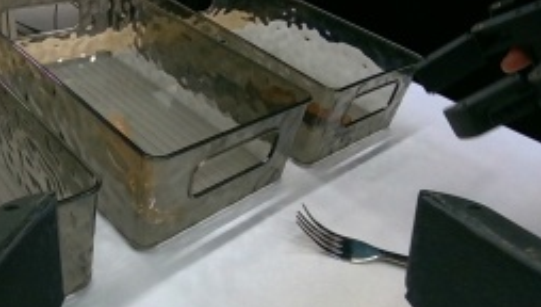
Question: Range to the point at (356, 90)? No need to be exact. Reply in plain English.
Answer: The distance from the camera to the point at (356, 90) is 39 centimeters.

Question: I need to know: is the point at (510, 303) over 16 centimeters from the camera?
Answer: Nope.

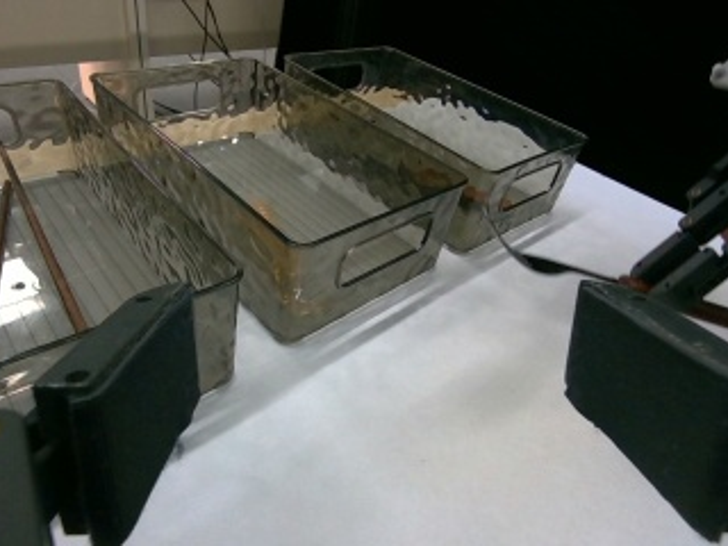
Question: Range to the fork @ (547, 265)? No need to be exact. Reply in plain English.
Answer: The distance from the camera to the fork @ (547, 265) is 41 centimeters.

Question: I need to know: is the point at (563, 346) over 10 centimeters from the camera?
Answer: Yep.

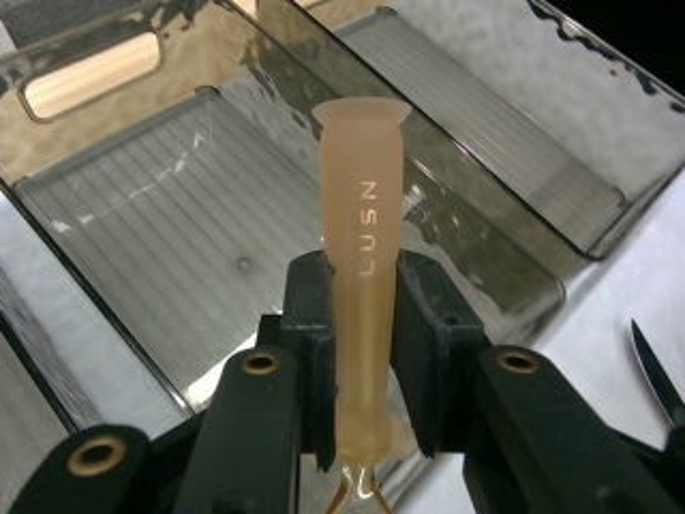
Question: Range to the point at (606, 275)? No need to be exact. Reply in plain English.
Answer: The distance from the camera to the point at (606, 275) is 31 centimeters.

Question: I need to know: is the knife blade @ (658, 371) over 70 centimeters from the camera?
Answer: Nope.

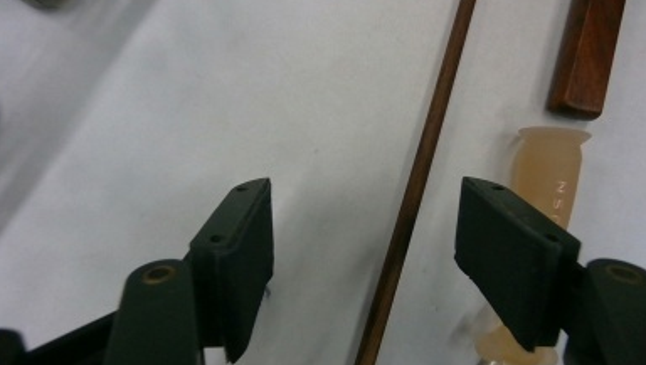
Question: Range to the thin brown chopstick @ (416, 170)? No need to be exact. Reply in plain English.
Answer: The distance from the camera to the thin brown chopstick @ (416, 170) is 13 centimeters.

Question: I need to know: is the point at (259, 0) over 20 centimeters from the camera?
Answer: Nope.

